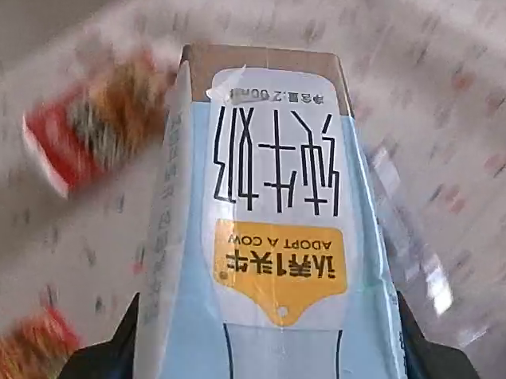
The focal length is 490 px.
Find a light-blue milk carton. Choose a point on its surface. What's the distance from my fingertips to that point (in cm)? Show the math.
Where the fingertips would meet: at (272, 320), depth ≈ 12.9 cm
Light-blue milk carton: at (268, 363), depth ≈ 8.4 cm
Ahead = object depth - fingertip depth = 8.4 - 12.9 = -4.5 cm
Right of the fingertips ≈ -0.1 cm
Down from the fingertips ≈ -0.5 cm
Total distance = sqrt(ahead^2 + right^2 + down^2) = sqrt((-4.5)^2 + (-0.1)^2 + (-0.5)^2) = 4.5 cm
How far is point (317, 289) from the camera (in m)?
0.09
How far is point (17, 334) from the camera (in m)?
0.17
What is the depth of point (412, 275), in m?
0.23
